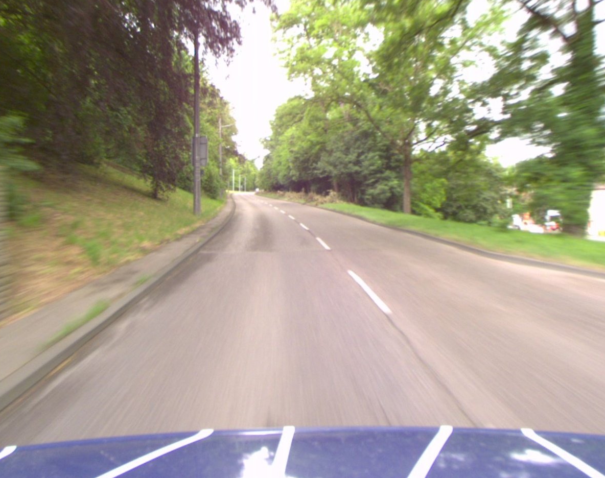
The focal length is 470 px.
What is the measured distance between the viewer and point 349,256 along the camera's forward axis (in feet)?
37.3

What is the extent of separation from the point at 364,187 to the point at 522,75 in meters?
24.6

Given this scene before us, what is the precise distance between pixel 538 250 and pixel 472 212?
42.1m

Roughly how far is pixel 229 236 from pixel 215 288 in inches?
329

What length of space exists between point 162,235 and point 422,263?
25.3 ft

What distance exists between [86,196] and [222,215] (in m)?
10.9

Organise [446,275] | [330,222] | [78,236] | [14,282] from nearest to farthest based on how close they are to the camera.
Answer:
1. [14,282]
2. [446,275]
3. [78,236]
4. [330,222]

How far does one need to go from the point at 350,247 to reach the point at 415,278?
4419mm

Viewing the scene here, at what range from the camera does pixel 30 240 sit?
894 cm

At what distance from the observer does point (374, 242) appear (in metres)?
14.1

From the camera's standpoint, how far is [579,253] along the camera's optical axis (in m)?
9.59

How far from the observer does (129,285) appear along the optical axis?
787 centimetres

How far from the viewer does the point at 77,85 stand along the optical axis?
16078mm

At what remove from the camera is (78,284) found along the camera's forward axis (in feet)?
24.6

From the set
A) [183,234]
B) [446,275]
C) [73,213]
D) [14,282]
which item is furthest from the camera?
[183,234]

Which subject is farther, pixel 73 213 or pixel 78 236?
pixel 73 213

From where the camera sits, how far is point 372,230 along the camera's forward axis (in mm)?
17995

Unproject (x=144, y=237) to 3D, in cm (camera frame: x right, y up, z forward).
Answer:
(-450, 7, 1313)

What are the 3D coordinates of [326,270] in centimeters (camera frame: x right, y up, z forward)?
(46, -61, 957)

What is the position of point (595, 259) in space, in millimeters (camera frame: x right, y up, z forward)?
(5457, -334, 8943)

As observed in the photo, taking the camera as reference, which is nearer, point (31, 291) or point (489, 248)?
point (31, 291)

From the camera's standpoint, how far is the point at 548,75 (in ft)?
47.1

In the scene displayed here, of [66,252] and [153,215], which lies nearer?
[66,252]
